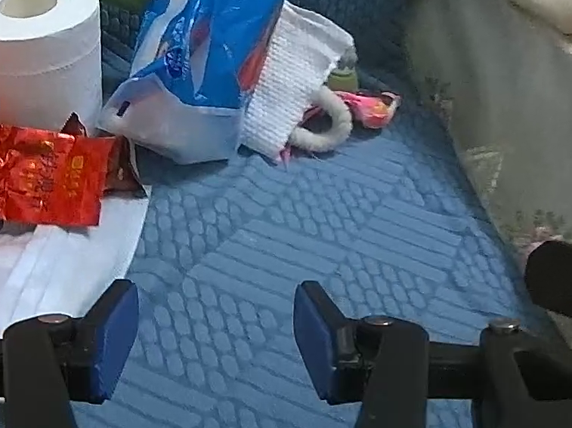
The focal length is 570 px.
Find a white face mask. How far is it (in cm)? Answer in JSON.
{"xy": [45, 270], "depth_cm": 26.3}
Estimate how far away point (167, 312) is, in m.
0.293
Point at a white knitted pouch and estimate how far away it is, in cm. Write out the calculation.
Position in the image: (295, 89)
Edges: (285, 158), (333, 23)
Size in pixels = √((333 - 285)² + (158 - 23)²) = 143 px
Actual size ≈ 10.5 cm
Depth = focal length · actual size / size in pixels = 570 · 10.5 / 143 = 41.9 cm
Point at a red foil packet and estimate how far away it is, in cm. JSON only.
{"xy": [34, 180], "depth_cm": 31.2}
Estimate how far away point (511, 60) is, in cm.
37.5
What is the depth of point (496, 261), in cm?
34.3
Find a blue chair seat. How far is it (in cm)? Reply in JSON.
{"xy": [295, 232], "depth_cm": 35.0}
